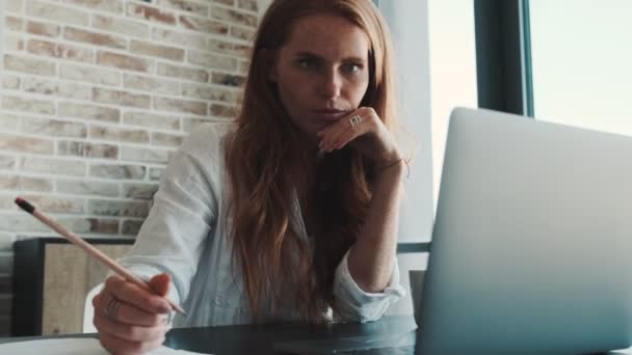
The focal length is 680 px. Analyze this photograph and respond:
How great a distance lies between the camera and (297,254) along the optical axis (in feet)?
4.18

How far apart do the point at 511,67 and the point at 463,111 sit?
2110 millimetres

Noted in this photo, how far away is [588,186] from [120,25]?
266 centimetres

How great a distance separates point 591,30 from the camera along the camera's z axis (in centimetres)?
224

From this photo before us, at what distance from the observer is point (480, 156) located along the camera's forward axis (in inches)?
23.0

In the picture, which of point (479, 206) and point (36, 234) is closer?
point (479, 206)

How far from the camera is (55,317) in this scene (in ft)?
7.84

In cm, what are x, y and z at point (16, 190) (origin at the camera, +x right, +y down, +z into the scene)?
(-117, 5, 265)

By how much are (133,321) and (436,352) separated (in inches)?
12.5

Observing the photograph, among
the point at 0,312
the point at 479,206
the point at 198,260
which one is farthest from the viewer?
the point at 0,312

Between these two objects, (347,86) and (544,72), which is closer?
(347,86)

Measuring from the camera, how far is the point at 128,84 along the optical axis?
298cm

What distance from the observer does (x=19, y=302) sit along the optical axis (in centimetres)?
253

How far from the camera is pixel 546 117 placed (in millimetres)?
2424

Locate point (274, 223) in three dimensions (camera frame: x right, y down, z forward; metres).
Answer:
(-0.08, 0.08, 1.24)

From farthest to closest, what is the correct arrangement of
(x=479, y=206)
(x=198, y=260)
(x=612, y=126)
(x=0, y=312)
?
(x=0, y=312) → (x=612, y=126) → (x=198, y=260) → (x=479, y=206)

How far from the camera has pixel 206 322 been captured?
1246 mm

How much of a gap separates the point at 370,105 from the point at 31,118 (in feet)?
5.95

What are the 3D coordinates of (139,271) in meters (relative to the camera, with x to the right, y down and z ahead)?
(-0.26, 0.14, 0.98)

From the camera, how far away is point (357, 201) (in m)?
1.38

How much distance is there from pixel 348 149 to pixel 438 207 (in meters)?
0.87

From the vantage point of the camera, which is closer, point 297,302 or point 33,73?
point 297,302

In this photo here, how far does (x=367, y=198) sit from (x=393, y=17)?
164cm
